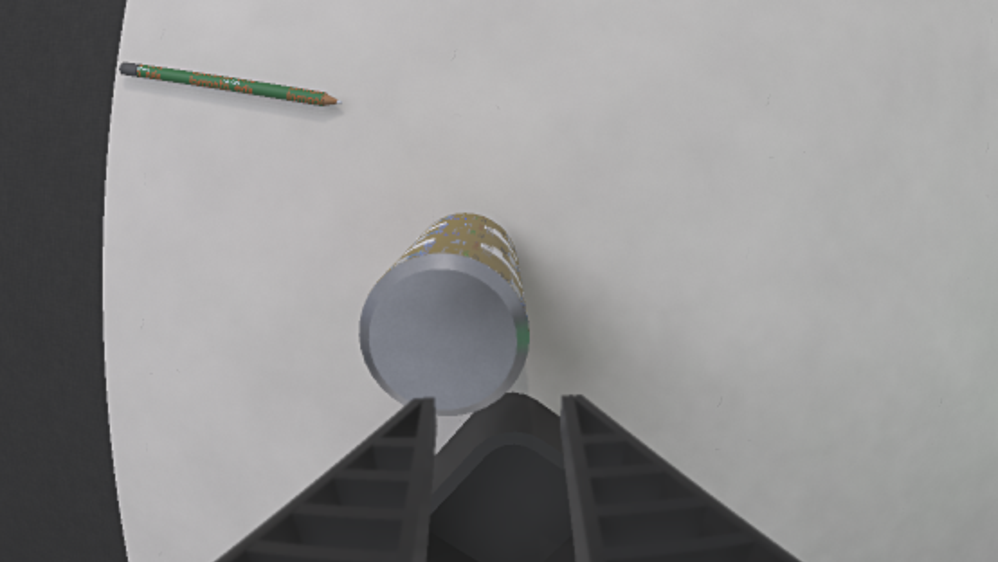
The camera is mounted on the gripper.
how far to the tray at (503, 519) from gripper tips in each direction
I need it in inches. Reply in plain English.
Using the gripper's own axes, the move from the fingertips to the tray at (503, 519) is 0.2 inches right, 8.3 inches down and 5.7 inches forward.
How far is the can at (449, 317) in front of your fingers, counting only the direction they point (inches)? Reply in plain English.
Measured along the approach axis, the fingertips are short of the can at (449, 317) by 2.6 inches.
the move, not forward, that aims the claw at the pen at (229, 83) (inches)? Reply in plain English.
Centering the claw on the pen at (229, 83) means moving it 5.5 inches left and 1.0 inches up.
